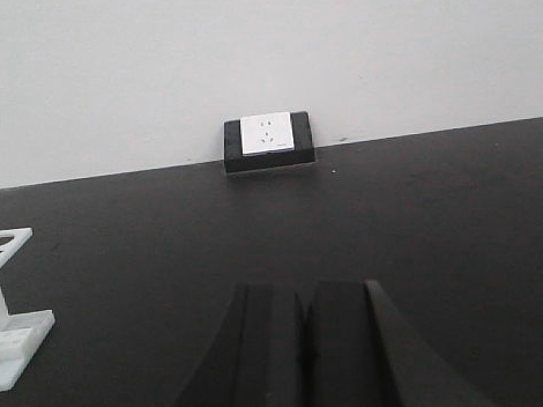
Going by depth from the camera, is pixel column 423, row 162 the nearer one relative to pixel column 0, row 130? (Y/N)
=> Y
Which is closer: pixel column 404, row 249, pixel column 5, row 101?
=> Pixel column 404, row 249, it seems.
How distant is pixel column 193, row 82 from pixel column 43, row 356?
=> It comes to 22.7 in.
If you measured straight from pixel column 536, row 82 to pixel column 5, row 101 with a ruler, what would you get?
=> That's roughly 35.6 in.
